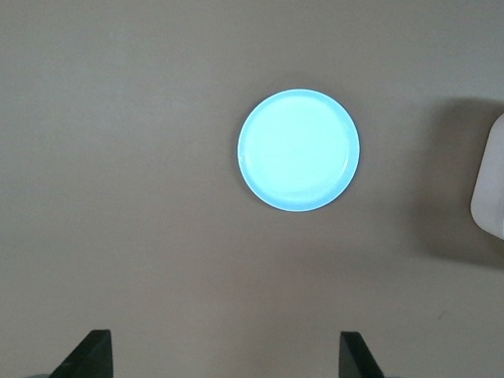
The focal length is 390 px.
**width of the light blue plate at x=298, y=143? A rough figure will do.**
~7 inches

**How far away does the light blue plate at x=298, y=143 sit from the point where this was shot? A rough figure will do.**
~24 inches

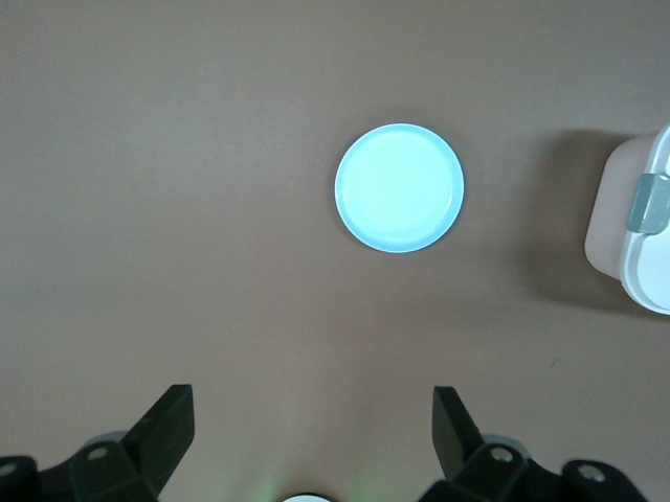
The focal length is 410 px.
**How far away does the light blue plate at x=399, y=180 sit from the point where this was shot? A rough figure will do.**
~24 inches

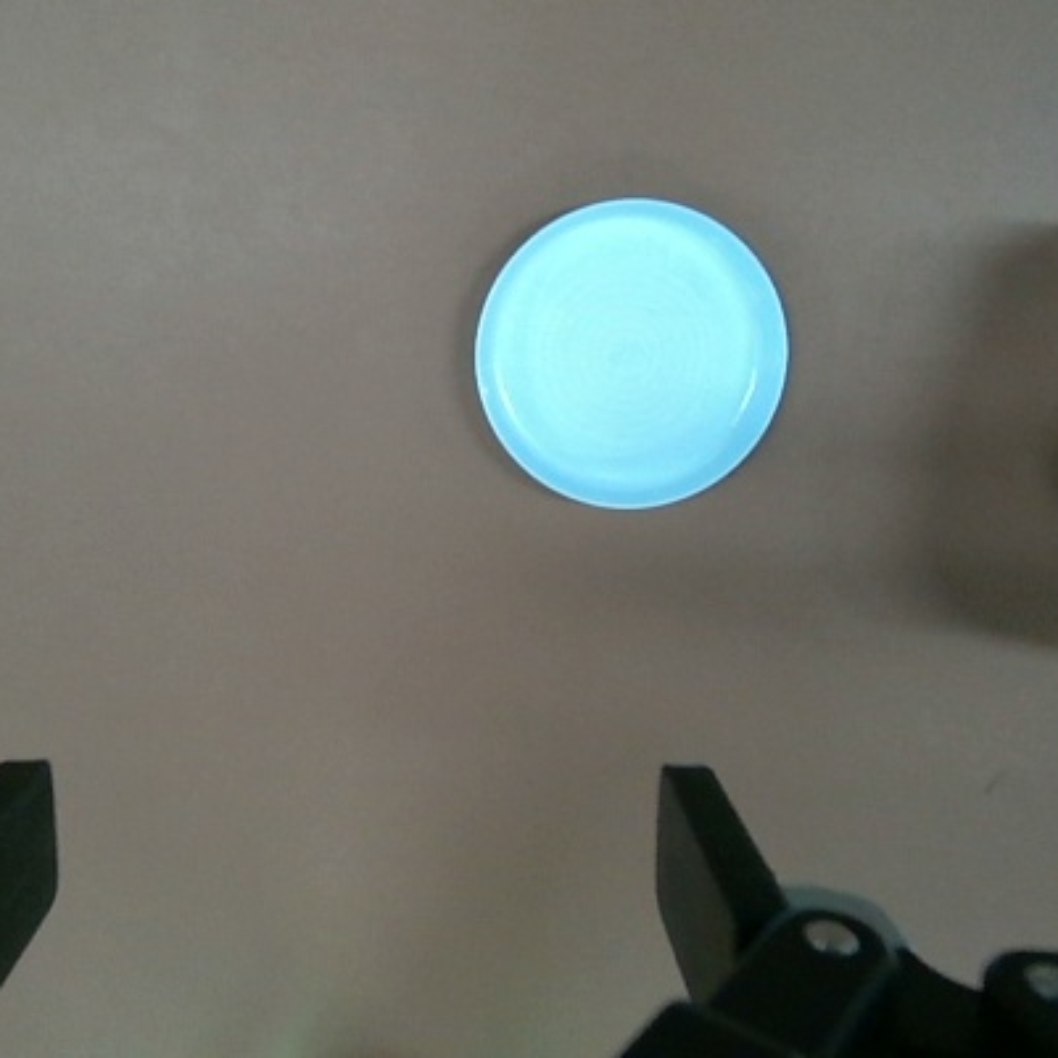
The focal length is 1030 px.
**How far away does the light blue plate at x=631, y=333 sit from the point where this was shot? A rough figure will do.**
~25 inches

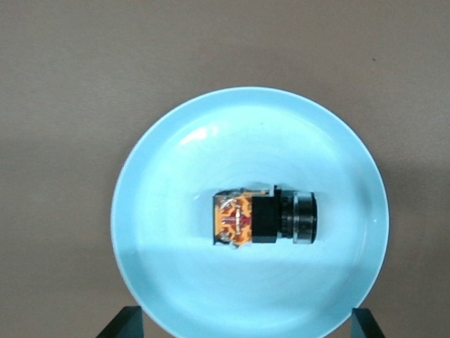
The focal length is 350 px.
**How far away does the light blue plate at x=257, y=300 sit from the point where this was shot? A rough figure will do.**
~10 inches

